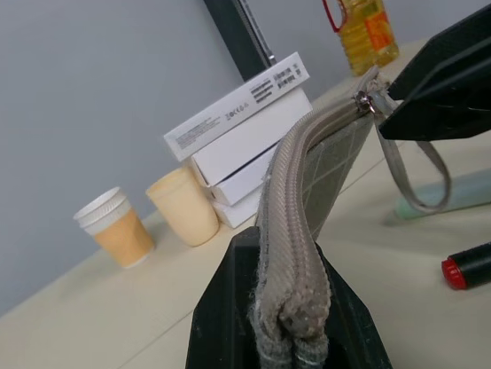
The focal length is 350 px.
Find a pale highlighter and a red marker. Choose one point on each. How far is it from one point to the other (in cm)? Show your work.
Pale highlighter: pixel (461, 191), depth: about 23.7 cm
Red marker: pixel (483, 260), depth: about 17.9 cm
Gap across the image: about 4.7 cm
Depth gap = 23.7 - 17.9 = 5.8 cm
Straight-line distance = sqrt(gap across the image^2 + depth gap^2) = sqrt(4.7^2 + 5.8^2) = 7.5 cm
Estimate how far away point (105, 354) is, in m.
0.32
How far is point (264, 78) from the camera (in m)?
0.40
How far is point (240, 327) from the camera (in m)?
0.06
